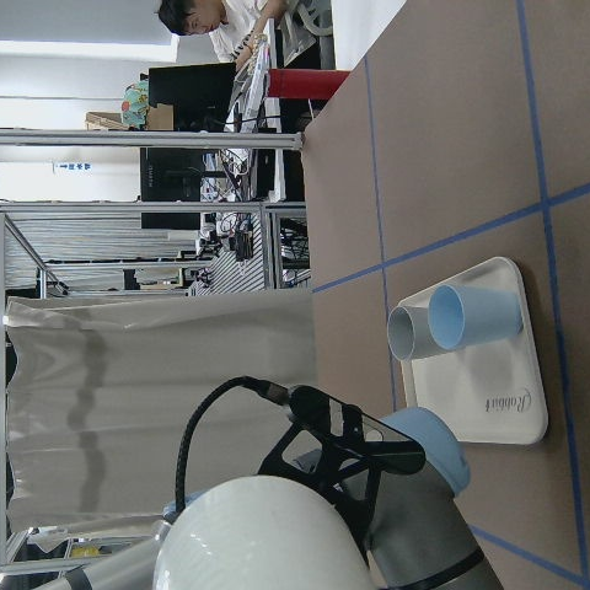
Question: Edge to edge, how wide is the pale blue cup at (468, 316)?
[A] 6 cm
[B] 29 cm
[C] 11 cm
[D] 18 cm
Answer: [A]

